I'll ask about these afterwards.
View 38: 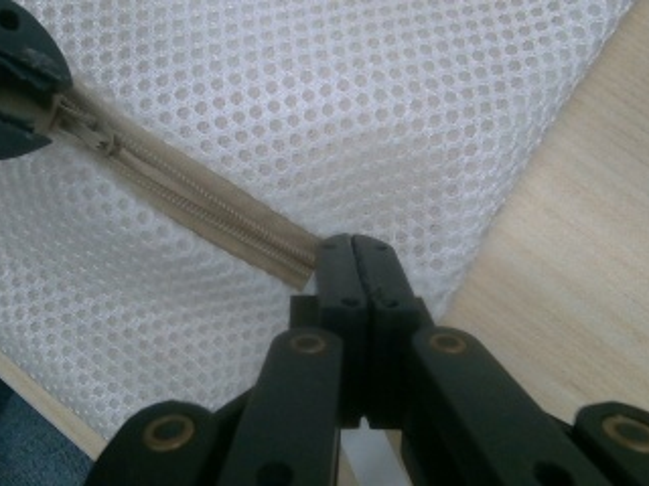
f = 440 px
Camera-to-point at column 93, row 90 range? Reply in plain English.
That's 115 mm.
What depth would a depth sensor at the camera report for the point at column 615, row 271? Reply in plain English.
Depth: 113 mm.
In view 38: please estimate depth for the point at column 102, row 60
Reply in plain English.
Looks like 116 mm.
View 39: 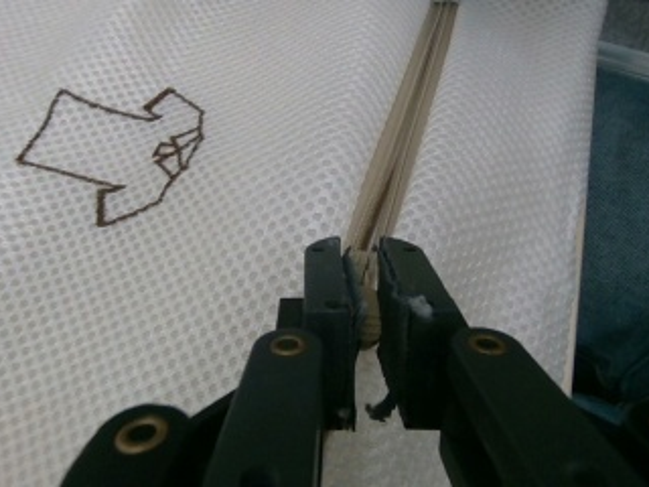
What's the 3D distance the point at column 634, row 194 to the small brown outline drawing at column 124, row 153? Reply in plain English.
About 249 mm apart.
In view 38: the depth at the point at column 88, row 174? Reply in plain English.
Its depth is about 110 mm.
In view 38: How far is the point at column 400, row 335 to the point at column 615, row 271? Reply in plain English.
Around 77 mm, point to point.
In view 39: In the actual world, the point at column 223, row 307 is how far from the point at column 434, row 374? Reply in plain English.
Estimated: 65 mm.
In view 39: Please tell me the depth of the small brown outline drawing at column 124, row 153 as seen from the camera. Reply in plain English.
Looks like 168 mm.
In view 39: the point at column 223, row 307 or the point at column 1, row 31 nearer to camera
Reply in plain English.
That would be the point at column 223, row 307.
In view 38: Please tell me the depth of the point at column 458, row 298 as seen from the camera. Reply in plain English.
It's 115 mm away.
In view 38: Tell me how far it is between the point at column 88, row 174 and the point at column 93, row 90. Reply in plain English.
That's roughly 24 mm.
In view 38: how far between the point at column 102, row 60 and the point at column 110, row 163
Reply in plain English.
Best guess: 30 mm.
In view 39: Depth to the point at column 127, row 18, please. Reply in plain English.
Its depth is about 195 mm.
